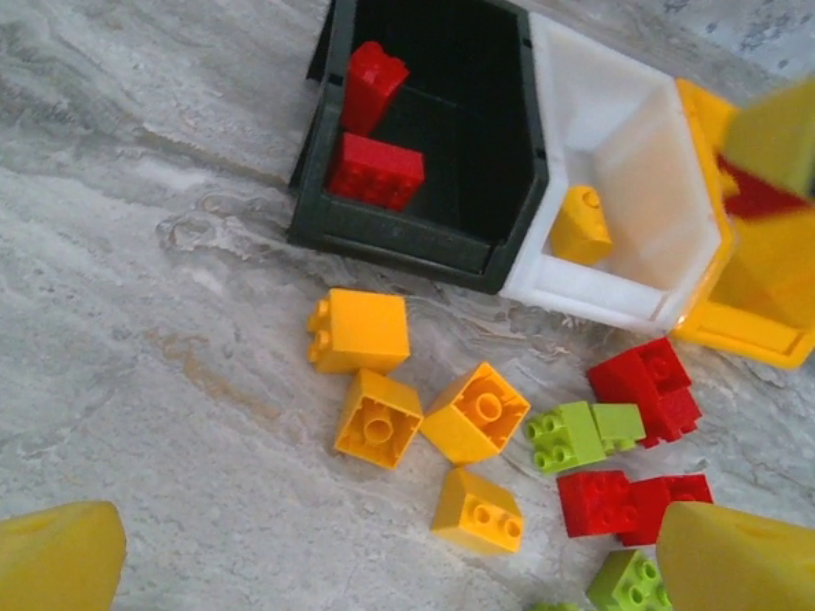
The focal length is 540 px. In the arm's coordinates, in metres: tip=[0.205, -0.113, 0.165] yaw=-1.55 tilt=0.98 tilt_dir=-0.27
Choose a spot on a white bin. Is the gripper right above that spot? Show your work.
White bin: pixel (618, 137)
Going straight down, the gripper lands at: (246, 573)
Offset right in the image ≈ 0.234 m
Offset up in the image ≈ 0.299 m
Image right, in the arm's axes = (cos(yaw), sin(yaw)) = (cos(-1.55), sin(-1.55)) = (0.021, -1.000)
Image up, in the arm's axes = (-sin(yaw), cos(yaw)) = (1.000, 0.021)
Move = offset right × image right + offset up × image up = 0.234 × (0.021, -1.000) + 0.299 × (1.000, 0.021) = (0.304, -0.228) m
Target = tip + move = (0.205, -0.113) + (0.304, -0.228) = (0.509, -0.341) m
Length of the move = √(0.304² + (-0.228)²) = 0.380 m
Lined up (within 0.02 m)? 0.380 ≥ 0.02, so no
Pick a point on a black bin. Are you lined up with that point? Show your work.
Black bin: pixel (465, 106)
Going straight down, the gripper lands at: (246, 573)
Offset right in the image ≈ 0.114 m
Offset up in the image ≈ 0.299 m
Image right, in the arm's axes = (cos(yaw), sin(yaw)) = (cos(-1.55), sin(-1.55)) = (0.021, -1.000)
Image up, in the arm's axes = (-sin(yaw), cos(yaw)) = (1.000, 0.021)
Move = offset right × image right + offset up × image up = 0.114 × (0.021, -1.000) + 0.299 × (1.000, 0.021) = (0.301, -0.108) m
Target = tip + move = (0.205, -0.113) + (0.301, -0.108) = (0.506, -0.221) m
Length of the move = √(0.301² + (-0.108)²) = 0.320 m
Lined up (within 0.02 m)? 0.320 ≥ 0.02, so no
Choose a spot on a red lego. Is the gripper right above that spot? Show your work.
Red lego: pixel (373, 172)
Going straight down, the gripper lands at: (246, 573)
Offset right in the image ≈ 0.040 m
Offset up in the image ≈ 0.199 m
Image right, in the arm's axes = (cos(yaw), sin(yaw)) = (cos(-1.55), sin(-1.55)) = (0.021, -1.000)
Image up, in the arm's axes = (-sin(yaw), cos(yaw)) = (1.000, 0.021)
Move = offset right × image right + offset up × image up = 0.040 × (0.021, -1.000) + 0.199 × (1.000, 0.021) = (0.200, -0.036) m
Target = tip + move = (0.205, -0.113) + (0.200, -0.036) = (0.405, -0.149) m
Length of the move = √(0.200² + (-0.036)²) = 0.203 m
Lined up (within 0.02 m)? 0.203 ≥ 0.02, so no
